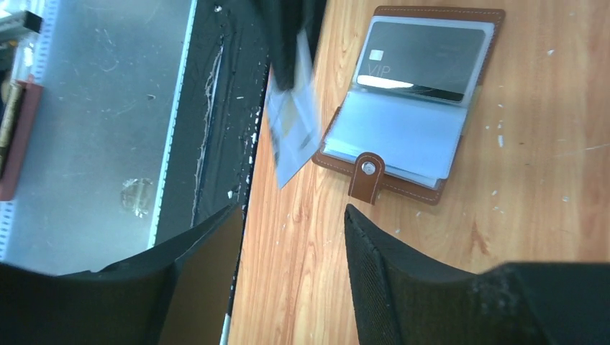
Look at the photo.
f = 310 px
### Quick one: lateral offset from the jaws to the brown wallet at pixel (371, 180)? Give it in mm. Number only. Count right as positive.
+54

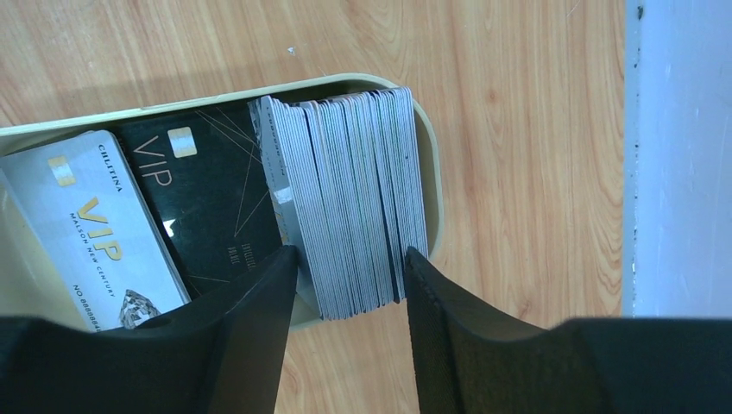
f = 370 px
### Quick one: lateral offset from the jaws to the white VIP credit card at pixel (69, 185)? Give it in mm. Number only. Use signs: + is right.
-106

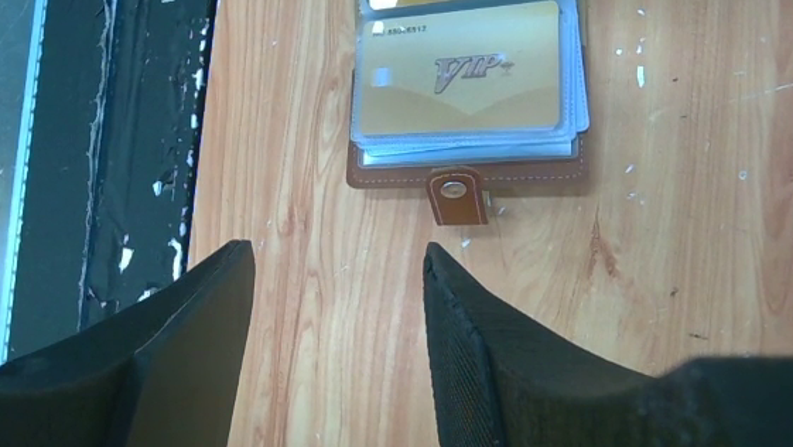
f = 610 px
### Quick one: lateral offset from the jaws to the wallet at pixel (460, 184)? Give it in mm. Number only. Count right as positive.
+48

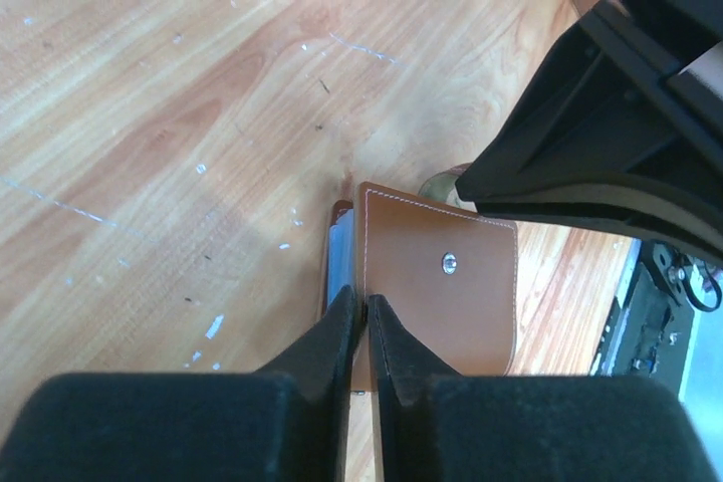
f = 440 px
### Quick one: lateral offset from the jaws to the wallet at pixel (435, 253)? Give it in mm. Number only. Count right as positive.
+27

